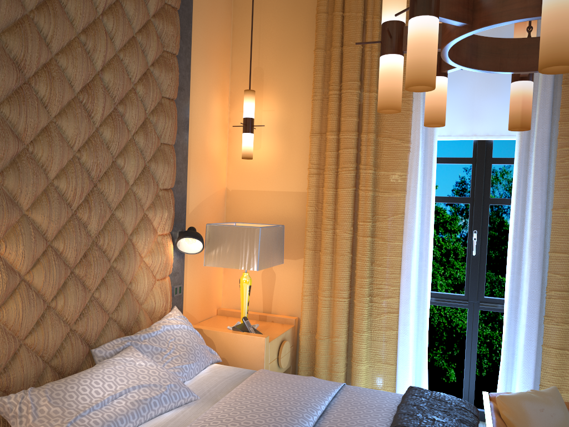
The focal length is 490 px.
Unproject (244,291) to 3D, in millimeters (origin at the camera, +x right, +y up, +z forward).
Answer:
(-290, -489, 3590)

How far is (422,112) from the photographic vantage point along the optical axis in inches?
136

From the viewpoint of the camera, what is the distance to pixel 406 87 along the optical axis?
1.44m

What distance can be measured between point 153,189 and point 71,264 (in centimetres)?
74

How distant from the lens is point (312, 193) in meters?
3.70

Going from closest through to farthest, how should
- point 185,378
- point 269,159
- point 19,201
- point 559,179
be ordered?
point 19,201 → point 185,378 → point 559,179 → point 269,159

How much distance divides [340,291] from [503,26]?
2.26 metres

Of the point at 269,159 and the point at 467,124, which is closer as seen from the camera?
the point at 467,124

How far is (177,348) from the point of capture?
9.62 feet

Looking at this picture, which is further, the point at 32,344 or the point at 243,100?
the point at 243,100

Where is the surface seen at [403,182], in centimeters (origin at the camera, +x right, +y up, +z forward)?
(85, 30, 351)

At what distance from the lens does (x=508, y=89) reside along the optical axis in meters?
3.59

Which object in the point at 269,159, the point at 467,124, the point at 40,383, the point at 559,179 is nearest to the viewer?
the point at 40,383

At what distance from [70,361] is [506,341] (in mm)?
2730

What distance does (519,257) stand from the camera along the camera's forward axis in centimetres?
332

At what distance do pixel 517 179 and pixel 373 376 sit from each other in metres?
1.71

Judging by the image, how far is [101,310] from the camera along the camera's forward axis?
105 inches

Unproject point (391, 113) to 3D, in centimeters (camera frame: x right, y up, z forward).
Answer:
(40, 42, 185)

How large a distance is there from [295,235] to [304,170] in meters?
0.52

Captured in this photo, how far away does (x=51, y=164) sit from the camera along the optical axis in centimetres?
230

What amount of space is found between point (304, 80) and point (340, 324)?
75.4 inches

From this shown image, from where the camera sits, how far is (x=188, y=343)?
9.86 ft

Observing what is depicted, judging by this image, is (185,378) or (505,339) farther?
(505,339)
